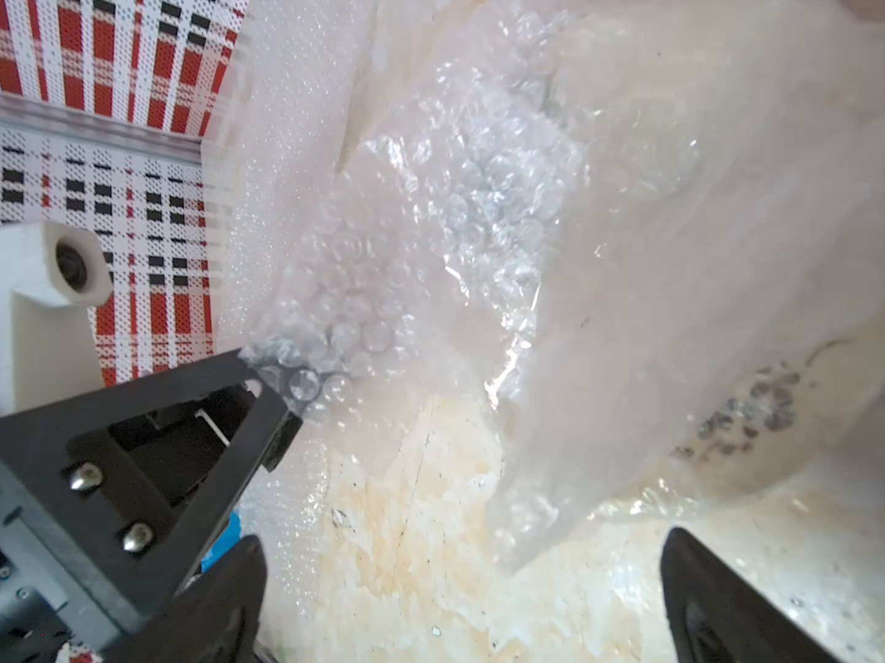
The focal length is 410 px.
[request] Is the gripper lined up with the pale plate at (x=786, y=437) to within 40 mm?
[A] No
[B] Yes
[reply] [A]
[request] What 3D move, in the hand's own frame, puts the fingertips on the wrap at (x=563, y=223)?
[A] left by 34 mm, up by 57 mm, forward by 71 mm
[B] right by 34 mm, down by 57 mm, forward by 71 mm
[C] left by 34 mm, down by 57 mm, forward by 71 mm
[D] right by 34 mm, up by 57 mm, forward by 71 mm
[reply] [D]
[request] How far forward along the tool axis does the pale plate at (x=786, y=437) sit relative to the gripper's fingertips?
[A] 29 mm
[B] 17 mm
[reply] [A]
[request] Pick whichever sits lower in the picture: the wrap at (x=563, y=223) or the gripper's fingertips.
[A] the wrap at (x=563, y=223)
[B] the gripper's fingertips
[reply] [B]
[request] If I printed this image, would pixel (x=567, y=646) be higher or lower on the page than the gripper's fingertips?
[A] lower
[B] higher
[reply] [A]
